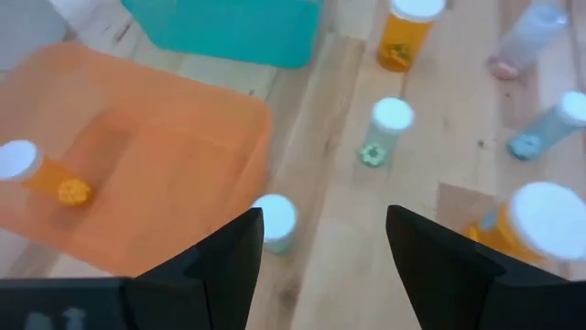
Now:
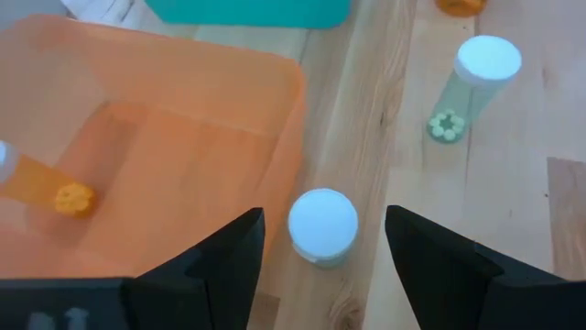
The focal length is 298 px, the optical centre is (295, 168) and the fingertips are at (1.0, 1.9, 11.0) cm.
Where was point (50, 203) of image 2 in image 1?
[54, 194]
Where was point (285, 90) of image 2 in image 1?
[255, 122]
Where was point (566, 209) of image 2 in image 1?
[446, 220]
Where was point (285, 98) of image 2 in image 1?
[254, 127]
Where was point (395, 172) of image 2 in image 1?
[333, 185]
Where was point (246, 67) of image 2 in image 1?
[228, 103]
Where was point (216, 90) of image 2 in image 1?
[202, 114]
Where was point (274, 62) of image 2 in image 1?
[248, 104]
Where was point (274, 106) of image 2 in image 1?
[246, 131]
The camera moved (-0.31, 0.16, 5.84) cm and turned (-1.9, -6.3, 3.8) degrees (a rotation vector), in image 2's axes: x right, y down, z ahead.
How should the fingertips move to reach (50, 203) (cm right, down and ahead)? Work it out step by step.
Match in image 1: (54, 194)
Lens distortion: small
Corrected for the turn = (54, 194) rotated by (1.9, 6.3, -3.8) degrees = (106, 196)
Disparity in x = 106 − 50 = 56 px
Pixels from centre = 106 − 295 = -189 px
Depth = (focal length × move right − pixels from centre × move ahead) ÷ disparity = (298 × (-0.31) − (-189) × 5.84) ÷ 56 = (-92.38 − (-1103.76)) ÷ 56 = 1011.38 ÷ 56 = 18.1 cm
Right of the camera ≈ -15.1 cm
Down from the camera ≈ 2.1 cm
Offset = (right, down, depth) − fingertips = (-15.1, 2.1, 18.1) − (1.0, 1.9, 11.0) = (-16.1, 0.2, 7.1) cm
Between the fingers? no
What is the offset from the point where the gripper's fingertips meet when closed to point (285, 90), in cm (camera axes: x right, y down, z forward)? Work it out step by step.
Match in image 1: (255, 122)
Lens distortion: small
Corrected for the turn = (255, 122) rotated by (1.9, 6.3, -3.8) degrees = (285, 114)
Disparity in y = 114 − 90 = 24 px
Pixels from centre = 114 − 168 = -54 px
Depth = (focal length × move down − pixels from centre × move ahead) ÷ disparity = (298 × 0.16 − (-54) × 5.84) ÷ 24 = (47.68 − (-315.36)) ÷ 24 = 363.04 ÷ 24 = 15.1 cm
Right of the camera = (x − centre x) × depth ÷ focal length = (285 − 295) × 15.1 ÷ 298 = -0.5 cm
Down from the camera = (y − centre y) × depth ÷ focal length = (90 − 168) × 15.1 ÷ 298 = -4.0 cm
Offset = (right, down, depth) − fingertips = (-0.5, -4.0, 15.1) − (1.0, 1.9, 11.0) = (-1.5, -5.9, 4.1) cm
Between the fingers? no
